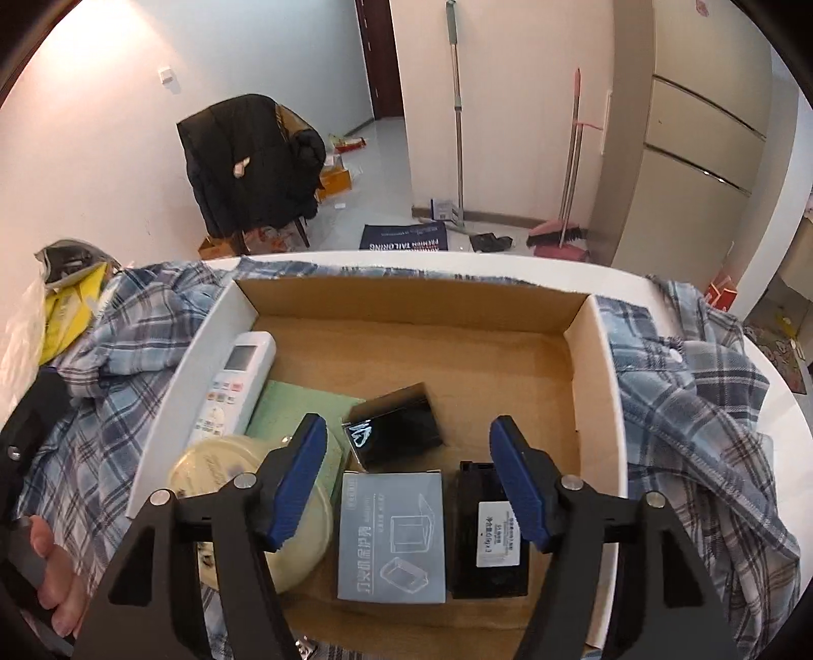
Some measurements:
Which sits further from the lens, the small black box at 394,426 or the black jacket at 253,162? the black jacket
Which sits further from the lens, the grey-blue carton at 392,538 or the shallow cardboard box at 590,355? the shallow cardboard box
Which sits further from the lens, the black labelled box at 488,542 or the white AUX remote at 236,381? the white AUX remote
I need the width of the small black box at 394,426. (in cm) 4.1 centimeters
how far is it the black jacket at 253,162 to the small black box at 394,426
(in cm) 131.5 centimeters
